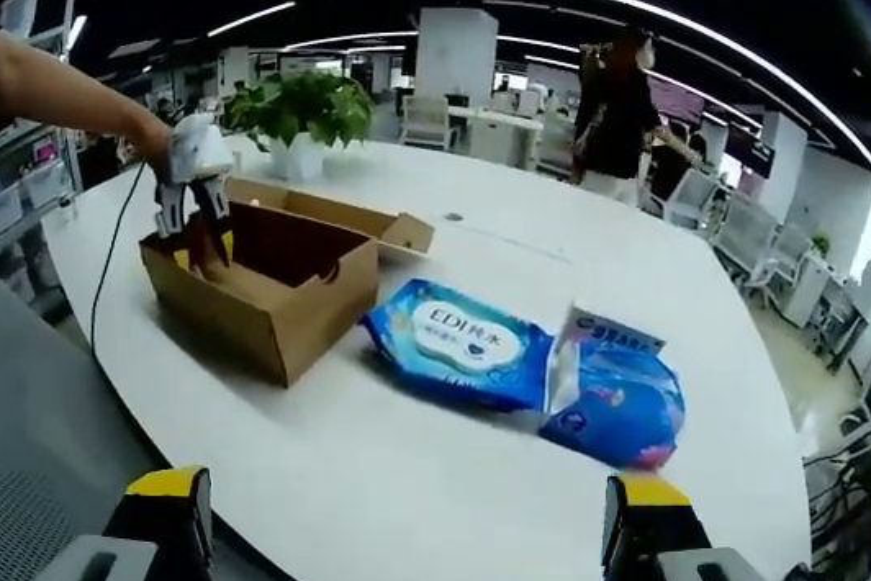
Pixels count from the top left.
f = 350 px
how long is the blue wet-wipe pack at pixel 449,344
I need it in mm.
175
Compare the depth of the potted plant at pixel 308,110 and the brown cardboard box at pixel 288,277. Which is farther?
potted plant
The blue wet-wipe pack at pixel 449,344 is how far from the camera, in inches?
12.6
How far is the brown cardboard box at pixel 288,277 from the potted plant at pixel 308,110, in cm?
49.7
